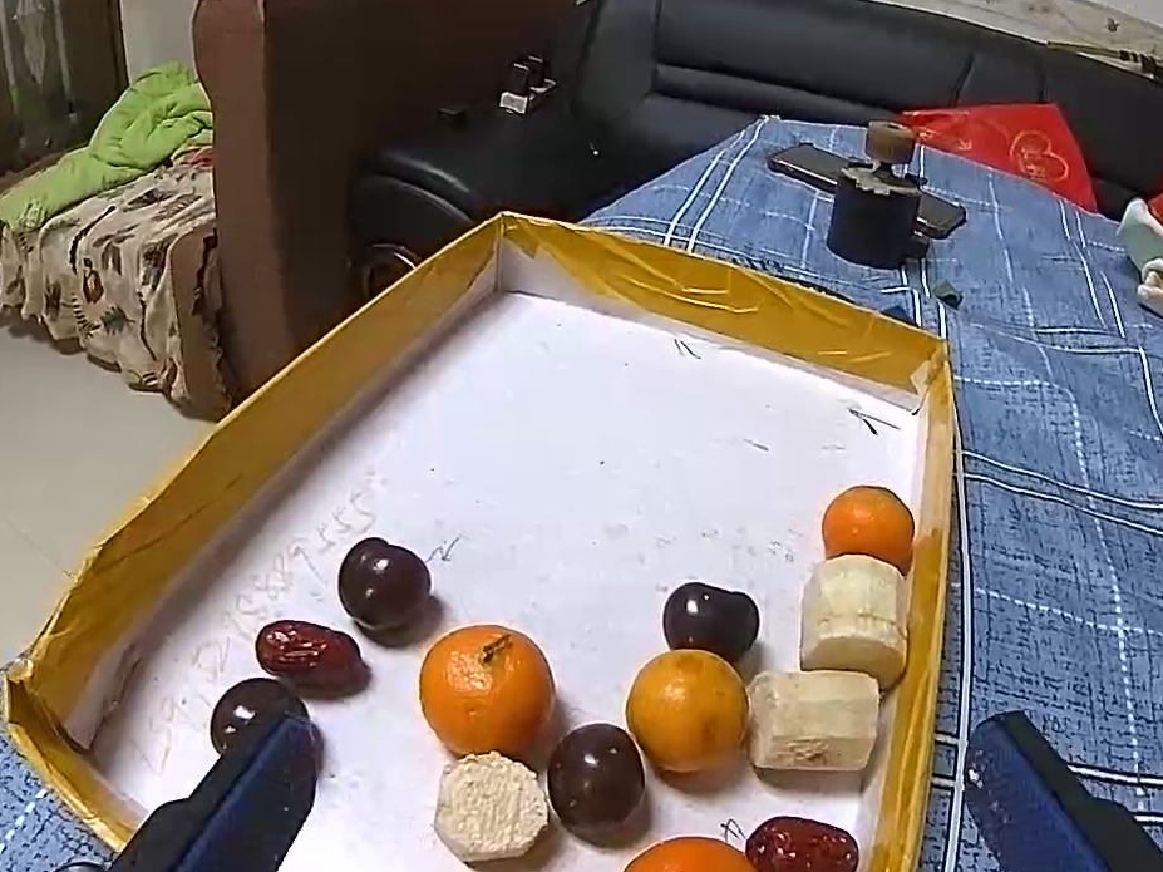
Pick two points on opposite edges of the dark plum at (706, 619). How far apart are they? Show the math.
Real size: about 2.9 cm
Endpoints: (663, 608), (757, 633)
Size in pixels = sqrt((757 - 663)^2 + (633 - 608)^2) = 97 px
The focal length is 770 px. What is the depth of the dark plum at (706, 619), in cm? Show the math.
Depth = focal length * real size / size in pixels = 770 * 2.9 / 97 = 23.0 cm
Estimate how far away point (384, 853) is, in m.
0.176
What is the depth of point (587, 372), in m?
0.341
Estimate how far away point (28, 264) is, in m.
1.515
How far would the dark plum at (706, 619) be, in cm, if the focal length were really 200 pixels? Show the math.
Depth = focal length * real size / size in pixels = 200 * 2.9 / 97 = 6.0 cm
